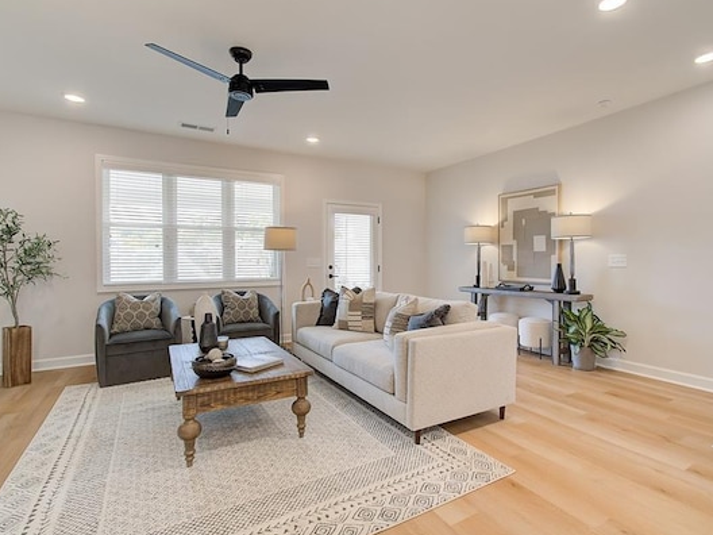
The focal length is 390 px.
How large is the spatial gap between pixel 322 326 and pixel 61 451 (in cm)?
237

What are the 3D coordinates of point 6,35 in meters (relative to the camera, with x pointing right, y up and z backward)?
(-2.42, 1.60, -2.74)

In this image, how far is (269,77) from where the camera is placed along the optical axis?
332 centimetres

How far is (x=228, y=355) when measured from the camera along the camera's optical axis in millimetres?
2736

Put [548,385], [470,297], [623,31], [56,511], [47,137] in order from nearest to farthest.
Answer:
[56,511] < [623,31] < [548,385] < [47,137] < [470,297]

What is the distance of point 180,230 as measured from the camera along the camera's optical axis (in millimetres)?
5029

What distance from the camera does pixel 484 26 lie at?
8.33ft

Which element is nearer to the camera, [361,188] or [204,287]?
[204,287]

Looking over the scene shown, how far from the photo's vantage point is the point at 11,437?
2748 millimetres

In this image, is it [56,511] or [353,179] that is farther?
[353,179]

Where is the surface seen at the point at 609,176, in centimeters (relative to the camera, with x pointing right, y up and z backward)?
(277, 100, -416)

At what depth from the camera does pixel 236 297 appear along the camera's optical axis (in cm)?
479

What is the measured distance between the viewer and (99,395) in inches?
140

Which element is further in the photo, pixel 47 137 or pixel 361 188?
pixel 361 188

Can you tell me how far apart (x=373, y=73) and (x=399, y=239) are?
368 centimetres

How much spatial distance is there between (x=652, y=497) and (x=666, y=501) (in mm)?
55

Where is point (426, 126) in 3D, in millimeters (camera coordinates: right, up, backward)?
(818, 1656, -4512)

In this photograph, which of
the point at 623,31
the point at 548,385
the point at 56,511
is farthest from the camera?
the point at 548,385

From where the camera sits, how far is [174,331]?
3955mm

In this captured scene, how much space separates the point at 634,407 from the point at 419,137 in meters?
3.64

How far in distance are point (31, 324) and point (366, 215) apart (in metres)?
4.46

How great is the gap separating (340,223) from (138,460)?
14.2 ft

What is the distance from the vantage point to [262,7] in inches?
93.8
